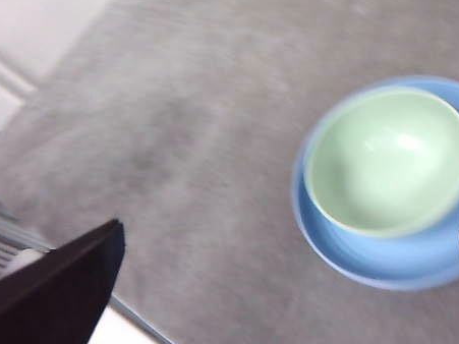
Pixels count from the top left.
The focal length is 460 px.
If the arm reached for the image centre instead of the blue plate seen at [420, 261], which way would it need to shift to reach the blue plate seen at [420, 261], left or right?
Right.

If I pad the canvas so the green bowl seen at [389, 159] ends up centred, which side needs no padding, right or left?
Left.

